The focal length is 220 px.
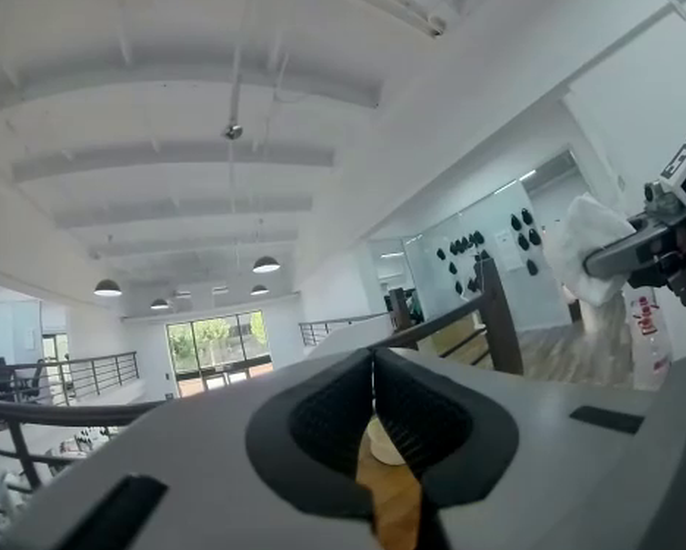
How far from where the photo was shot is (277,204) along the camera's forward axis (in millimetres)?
4513

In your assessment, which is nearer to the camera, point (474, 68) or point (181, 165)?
point (474, 68)

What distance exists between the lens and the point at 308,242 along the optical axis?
5.314 m

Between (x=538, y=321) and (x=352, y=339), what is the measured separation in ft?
9.498

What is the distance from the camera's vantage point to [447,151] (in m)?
1.628

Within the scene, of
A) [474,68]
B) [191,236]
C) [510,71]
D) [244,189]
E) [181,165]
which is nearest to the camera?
[510,71]

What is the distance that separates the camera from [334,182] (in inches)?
144.35

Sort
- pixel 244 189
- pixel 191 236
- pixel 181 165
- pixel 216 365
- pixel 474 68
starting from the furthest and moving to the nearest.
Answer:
1. pixel 216 365
2. pixel 191 236
3. pixel 244 189
4. pixel 181 165
5. pixel 474 68

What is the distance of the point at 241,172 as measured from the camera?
3.333 meters

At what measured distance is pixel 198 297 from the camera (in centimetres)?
593.9

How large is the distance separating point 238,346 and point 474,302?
764.2 centimetres

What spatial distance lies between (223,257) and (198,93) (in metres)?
4.867

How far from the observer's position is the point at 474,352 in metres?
3.001

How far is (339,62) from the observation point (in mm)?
1740

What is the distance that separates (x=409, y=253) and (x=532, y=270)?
241.0 cm

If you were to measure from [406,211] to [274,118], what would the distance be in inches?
84.11

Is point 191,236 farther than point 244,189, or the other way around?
point 191,236

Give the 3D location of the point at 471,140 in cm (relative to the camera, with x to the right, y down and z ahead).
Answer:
(102.5, -107.0, 139.7)

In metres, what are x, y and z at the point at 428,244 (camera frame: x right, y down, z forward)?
(1.794, -0.623, 4.392)

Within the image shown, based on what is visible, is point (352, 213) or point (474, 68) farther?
point (352, 213)

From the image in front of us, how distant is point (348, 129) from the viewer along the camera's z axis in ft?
9.604

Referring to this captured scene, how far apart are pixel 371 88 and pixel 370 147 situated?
76.7 cm

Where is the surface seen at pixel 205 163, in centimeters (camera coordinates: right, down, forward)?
(-201.9, -152.9, 271.7)
